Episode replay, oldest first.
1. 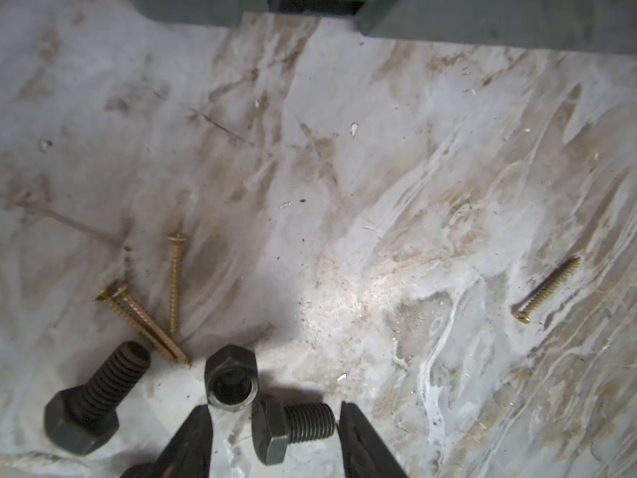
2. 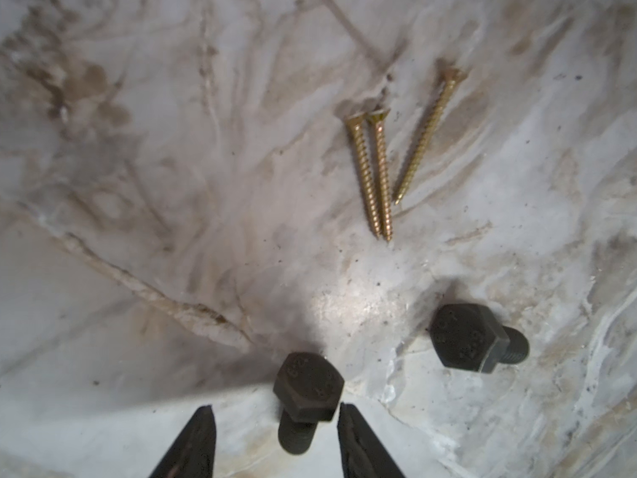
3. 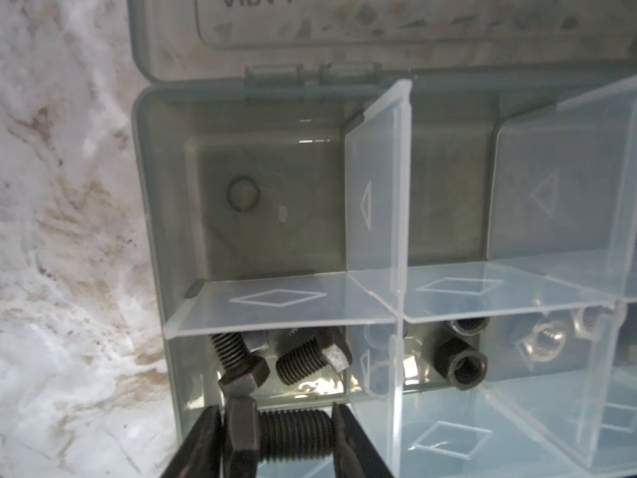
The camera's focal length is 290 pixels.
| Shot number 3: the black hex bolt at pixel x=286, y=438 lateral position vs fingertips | Right 0.003 meters. |
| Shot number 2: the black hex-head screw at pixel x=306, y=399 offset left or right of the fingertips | Right 0.010 meters. |
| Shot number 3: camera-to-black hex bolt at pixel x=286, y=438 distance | 0.087 meters. |
